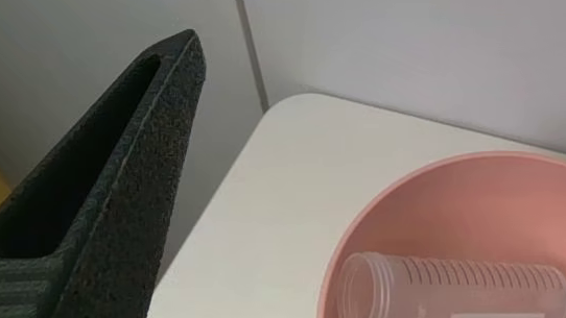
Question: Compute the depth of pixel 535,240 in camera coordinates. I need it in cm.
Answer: The distance from the camera to pixel 535,240 is 30.9 centimetres.

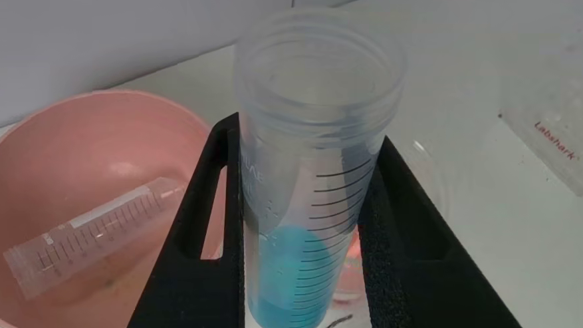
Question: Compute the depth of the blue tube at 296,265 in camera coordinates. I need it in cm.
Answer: The distance from the camera to the blue tube at 296,265 is 11.5 centimetres.

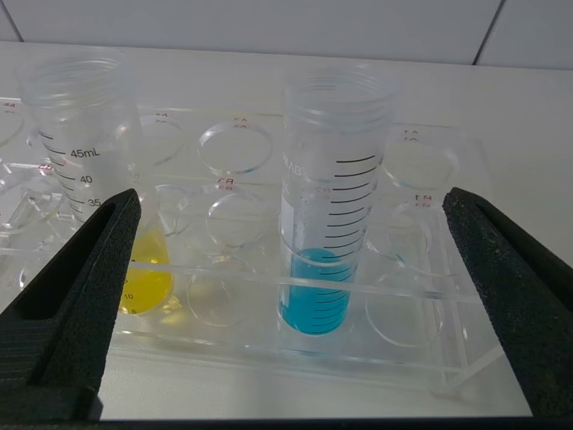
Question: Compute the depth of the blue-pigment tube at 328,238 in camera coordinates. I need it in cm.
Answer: The distance from the camera to the blue-pigment tube at 328,238 is 12.6 centimetres.

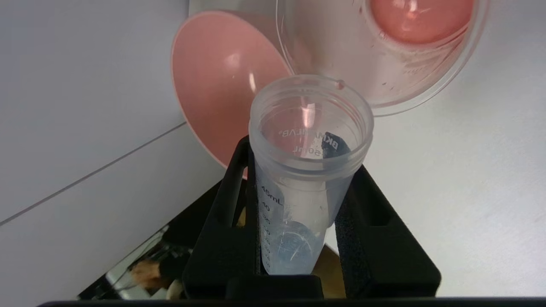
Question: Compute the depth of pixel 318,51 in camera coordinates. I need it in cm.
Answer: The distance from the camera to pixel 318,51 is 25.1 centimetres.

